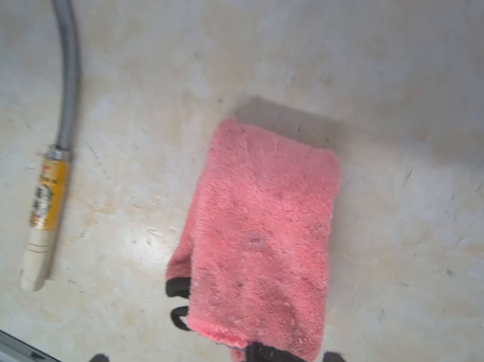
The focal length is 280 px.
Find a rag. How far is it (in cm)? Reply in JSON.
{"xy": [264, 237], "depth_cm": 16.3}
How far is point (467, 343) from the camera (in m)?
0.190
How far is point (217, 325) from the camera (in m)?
0.177
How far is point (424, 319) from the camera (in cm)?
19.4
